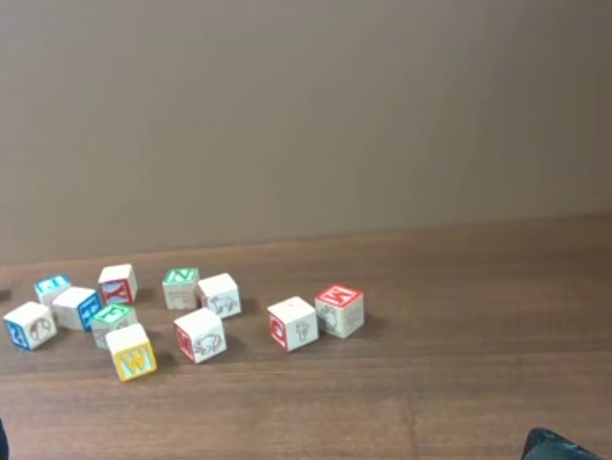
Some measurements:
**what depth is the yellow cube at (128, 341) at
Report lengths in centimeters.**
42.1 centimeters

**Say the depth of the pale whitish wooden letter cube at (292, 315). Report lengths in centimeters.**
43.0 centimeters

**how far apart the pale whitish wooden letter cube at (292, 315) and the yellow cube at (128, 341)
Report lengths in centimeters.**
13.2 centimeters

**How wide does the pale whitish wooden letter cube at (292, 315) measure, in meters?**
0.039 meters

